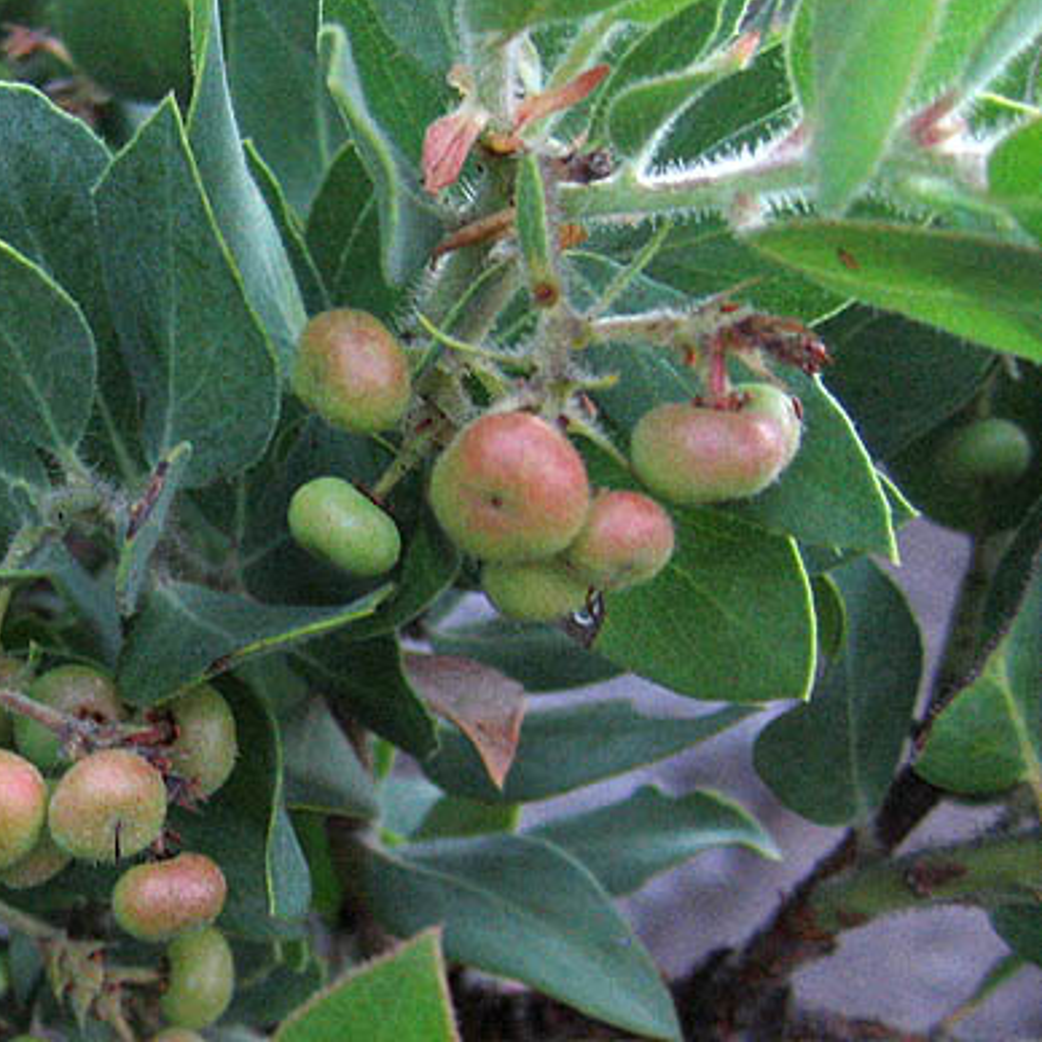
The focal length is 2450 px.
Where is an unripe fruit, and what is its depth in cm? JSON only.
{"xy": [710, 452], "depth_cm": 14.1}
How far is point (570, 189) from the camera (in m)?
0.151
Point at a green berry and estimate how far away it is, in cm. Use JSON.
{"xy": [508, 490], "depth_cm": 13.8}
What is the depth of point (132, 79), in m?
0.214
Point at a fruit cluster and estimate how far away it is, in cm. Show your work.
Position in the image: (530, 476)
Opposite edges: (310, 482), (772, 482)
Span in the image = 772 - 310 = 462 px
True span ≈ 2.7 cm
Distance from the camera = focal length · true span / span in the image = 2450 · 2.7 / 462 = 14.3 cm
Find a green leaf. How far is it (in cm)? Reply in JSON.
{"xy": [49, 224], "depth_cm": 16.5}
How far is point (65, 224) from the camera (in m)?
0.165
